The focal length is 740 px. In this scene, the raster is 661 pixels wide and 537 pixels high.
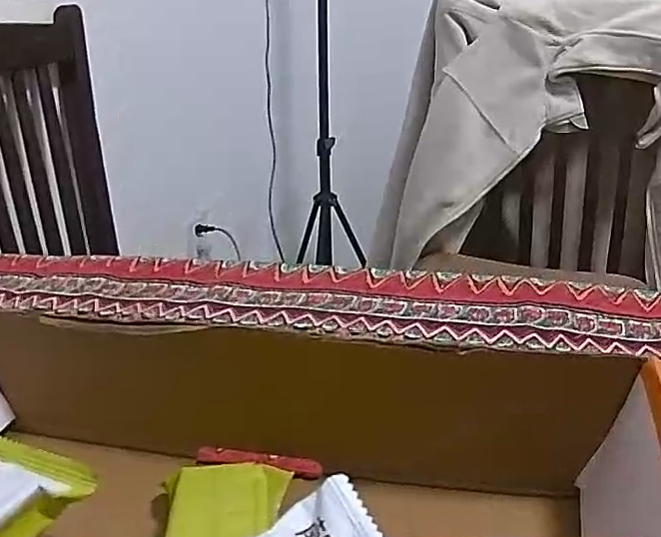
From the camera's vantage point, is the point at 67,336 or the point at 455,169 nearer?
the point at 67,336

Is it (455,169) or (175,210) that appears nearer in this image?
(455,169)

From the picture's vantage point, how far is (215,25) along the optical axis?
1.47 meters

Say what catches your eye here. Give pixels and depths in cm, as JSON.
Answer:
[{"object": "beige jacket", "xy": [563, 116], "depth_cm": 107.2}, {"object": "tripod", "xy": [323, 22], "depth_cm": 163.1}]

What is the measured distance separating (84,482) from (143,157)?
1.12m

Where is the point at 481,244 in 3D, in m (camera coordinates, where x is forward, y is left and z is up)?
(1.177, -0.241, 0.041)

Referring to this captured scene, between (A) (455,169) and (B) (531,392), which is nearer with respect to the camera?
(B) (531,392)

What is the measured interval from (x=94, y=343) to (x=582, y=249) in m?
0.95

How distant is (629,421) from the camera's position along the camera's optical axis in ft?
0.84

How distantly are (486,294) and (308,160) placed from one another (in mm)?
1295

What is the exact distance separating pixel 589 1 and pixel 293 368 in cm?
96.1

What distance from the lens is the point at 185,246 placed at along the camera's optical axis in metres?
1.47

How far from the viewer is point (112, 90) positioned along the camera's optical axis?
1187 millimetres

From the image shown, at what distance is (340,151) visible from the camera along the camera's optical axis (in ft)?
5.69

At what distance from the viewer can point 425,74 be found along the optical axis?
1.15 m

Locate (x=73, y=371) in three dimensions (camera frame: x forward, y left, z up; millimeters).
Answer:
(330, 121, -45)

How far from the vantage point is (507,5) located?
1061mm

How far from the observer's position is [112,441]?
339 mm
